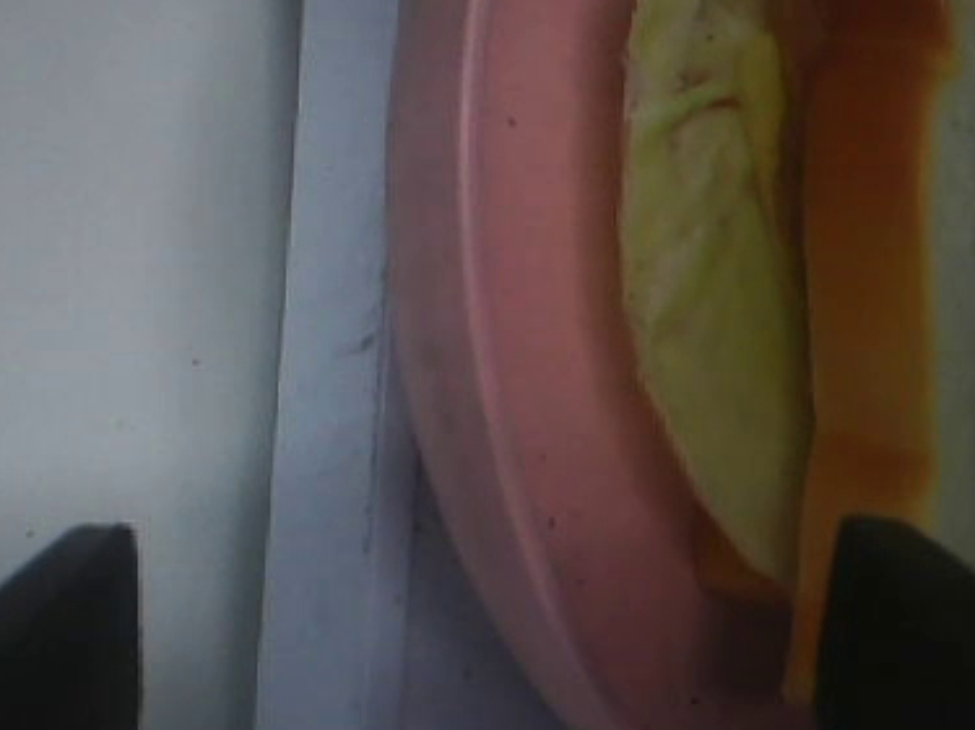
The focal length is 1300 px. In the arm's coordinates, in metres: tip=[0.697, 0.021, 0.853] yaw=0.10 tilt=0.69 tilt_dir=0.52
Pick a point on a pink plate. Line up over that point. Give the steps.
Pink plate: at (562, 492)
Going straight down, the gripper lands at: (55, 422)
Error right in the image ≈ 0.054 m
Error up in the image ≈ -0.006 m
Image right, in the arm's axes = (cos(yaw), sin(yaw)) = (cos(0.10), sin(0.10)) = (0.995, 0.100)
Image up, in the arm's axes = (-sin(yaw), cos(yaw)) = (-0.100, 0.995)
Move = error right × image right + error up × image up = 0.054 × (0.995, 0.100) + (-0.006) × (-0.100, 0.995) = (0.054, -0.001) m
New position = tip + move = (0.697, 0.021) + (0.054, -0.001) = (0.751, 0.020) m
Distance to move = √(0.054² + (-0.001)²) = 0.054 m
Lined up already (within 0.02 m)? 0.054 ≥ 0.02, so no
